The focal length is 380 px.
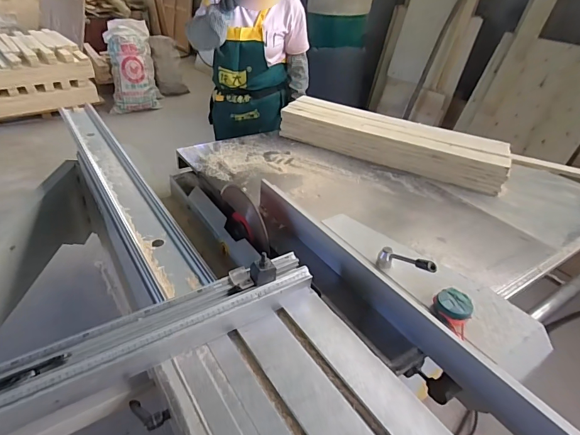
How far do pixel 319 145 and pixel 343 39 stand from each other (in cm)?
154.0

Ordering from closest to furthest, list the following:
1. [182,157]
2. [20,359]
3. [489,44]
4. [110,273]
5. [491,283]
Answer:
[20,359]
[491,283]
[182,157]
[110,273]
[489,44]

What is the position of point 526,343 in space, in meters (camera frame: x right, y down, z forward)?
(0.423, 0.225, 0.694)

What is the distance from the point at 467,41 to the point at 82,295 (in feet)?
8.031

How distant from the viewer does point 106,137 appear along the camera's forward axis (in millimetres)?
1503

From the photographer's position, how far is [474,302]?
76.5 centimetres

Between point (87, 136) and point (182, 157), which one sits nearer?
point (182, 157)

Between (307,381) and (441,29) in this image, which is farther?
(441,29)

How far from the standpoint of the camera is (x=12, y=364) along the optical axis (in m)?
0.549

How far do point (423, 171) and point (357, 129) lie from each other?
26.6 centimetres

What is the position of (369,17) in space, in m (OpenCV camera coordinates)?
(0.524, -1.334, 2.536)

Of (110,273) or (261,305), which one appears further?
(110,273)

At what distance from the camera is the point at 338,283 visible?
2.816 ft

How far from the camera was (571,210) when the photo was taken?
46.49 inches

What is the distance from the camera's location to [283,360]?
0.672m

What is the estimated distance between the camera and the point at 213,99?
1.740 metres

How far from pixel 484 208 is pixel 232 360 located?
0.922 metres

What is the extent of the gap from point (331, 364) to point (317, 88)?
7.941ft

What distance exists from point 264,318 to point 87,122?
1422 mm

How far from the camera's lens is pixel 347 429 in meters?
0.585

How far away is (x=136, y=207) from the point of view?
3.819 feet

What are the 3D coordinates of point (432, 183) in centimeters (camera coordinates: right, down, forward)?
(46.7, -11.1, 126.7)

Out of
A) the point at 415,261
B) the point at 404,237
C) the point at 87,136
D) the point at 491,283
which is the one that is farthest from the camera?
the point at 87,136
